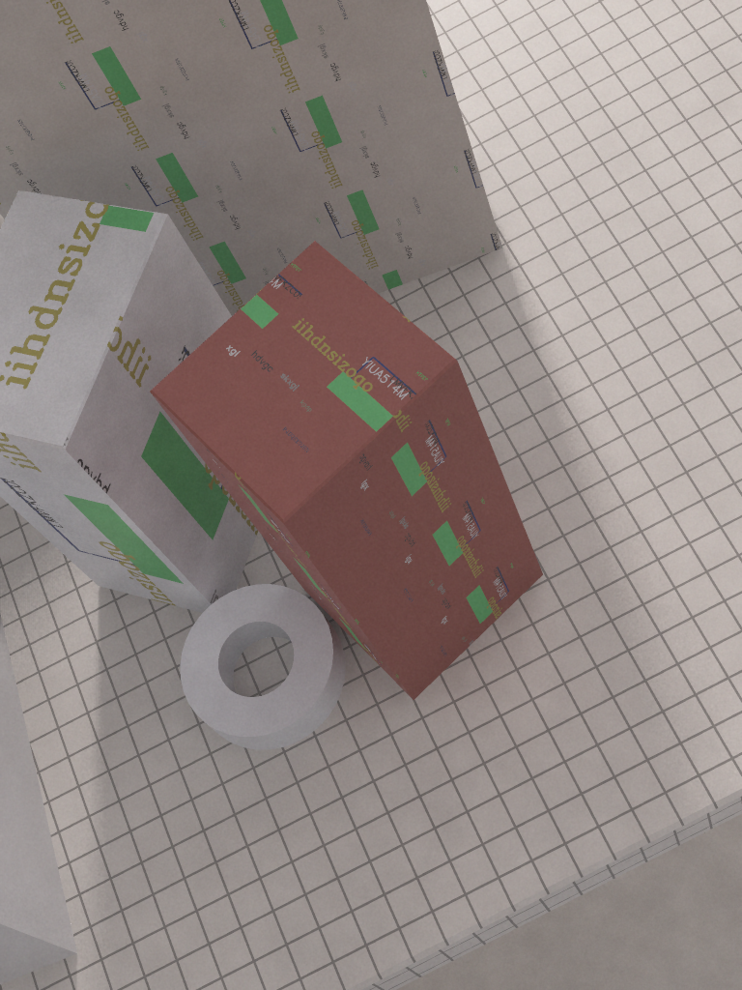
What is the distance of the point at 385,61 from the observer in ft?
1.93

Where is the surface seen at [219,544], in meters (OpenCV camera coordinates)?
(-0.062, 0.020, 0.646)

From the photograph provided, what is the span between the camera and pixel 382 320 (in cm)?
49.4

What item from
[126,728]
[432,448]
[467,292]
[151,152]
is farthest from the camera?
[467,292]

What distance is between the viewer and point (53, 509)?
1.951 ft

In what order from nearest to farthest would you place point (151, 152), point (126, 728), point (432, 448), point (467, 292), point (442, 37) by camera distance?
point (432, 448) < point (151, 152) < point (126, 728) < point (467, 292) < point (442, 37)

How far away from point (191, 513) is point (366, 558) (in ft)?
0.38

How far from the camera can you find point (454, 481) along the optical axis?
53.2cm

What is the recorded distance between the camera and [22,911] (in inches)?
23.04

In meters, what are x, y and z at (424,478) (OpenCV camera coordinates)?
(0.018, -0.006, 0.516)

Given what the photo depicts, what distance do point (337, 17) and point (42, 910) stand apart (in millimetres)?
351

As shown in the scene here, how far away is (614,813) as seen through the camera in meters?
0.59

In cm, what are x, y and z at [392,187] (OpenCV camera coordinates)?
(0.9, -12.7, 65.2)

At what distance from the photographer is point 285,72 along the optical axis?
0.58 m

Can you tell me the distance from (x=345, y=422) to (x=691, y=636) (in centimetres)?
20.2

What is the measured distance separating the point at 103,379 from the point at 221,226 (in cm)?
13.5

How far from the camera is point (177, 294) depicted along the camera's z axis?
571 mm

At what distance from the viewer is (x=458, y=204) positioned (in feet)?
2.21

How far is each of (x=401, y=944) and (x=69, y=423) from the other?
0.761 ft

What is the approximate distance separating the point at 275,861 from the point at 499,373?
22.7 cm

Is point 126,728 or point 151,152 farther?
point 126,728

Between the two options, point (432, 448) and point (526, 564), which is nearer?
point (432, 448)

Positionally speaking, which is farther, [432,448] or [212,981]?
[212,981]
